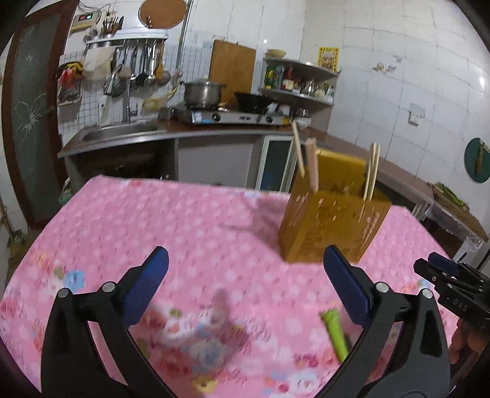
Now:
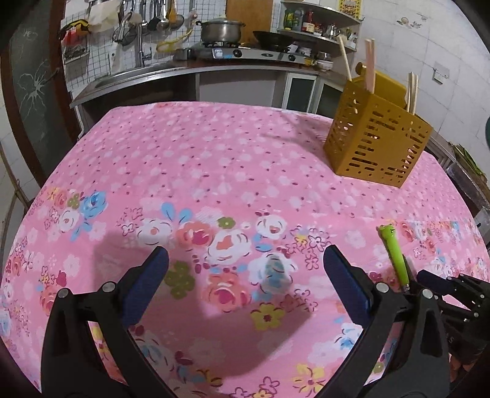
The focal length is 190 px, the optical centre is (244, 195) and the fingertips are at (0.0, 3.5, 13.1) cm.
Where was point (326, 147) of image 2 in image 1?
[280, 234]
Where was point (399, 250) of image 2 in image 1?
[340, 331]
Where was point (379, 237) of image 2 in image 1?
[320, 321]
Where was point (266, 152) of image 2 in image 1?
[219, 246]
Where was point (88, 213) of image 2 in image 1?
[70, 287]
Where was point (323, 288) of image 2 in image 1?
[254, 367]
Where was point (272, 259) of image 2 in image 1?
[210, 343]
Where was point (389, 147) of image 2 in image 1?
[340, 233]
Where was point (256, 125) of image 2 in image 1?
[215, 213]
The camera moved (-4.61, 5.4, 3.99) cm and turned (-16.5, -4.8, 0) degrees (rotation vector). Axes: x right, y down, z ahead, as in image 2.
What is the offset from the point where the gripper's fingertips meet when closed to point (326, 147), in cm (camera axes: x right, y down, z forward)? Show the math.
In image 1: (280, 234)
Lens distortion: too large to triangulate
Estimated depth ≈ 28.9 cm
Right of the camera ≈ 13.8 cm
Down from the camera ≈ -8.1 cm
From the fingertips = (right, down, depth) - fingertips = (13.8, -8.1, 28.9) - (0.0, 3.5, 13.1) = (13.8, -11.6, 15.8) cm
Would the fingertips close on that exact spot? no
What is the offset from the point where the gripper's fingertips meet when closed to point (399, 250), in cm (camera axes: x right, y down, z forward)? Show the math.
In image 1: (340, 331)
Lens distortion: too large to triangulate
Estimated depth ≈ 15.8 cm
Right of the camera ≈ 18.0 cm
Down from the camera ≈ 6.4 cm
From the fingertips = (right, down, depth) - fingertips = (18.0, 6.4, 15.8) - (0.0, 3.5, 13.1) = (18.0, 2.9, 2.7) cm
Would the fingertips close on that exact spot? no
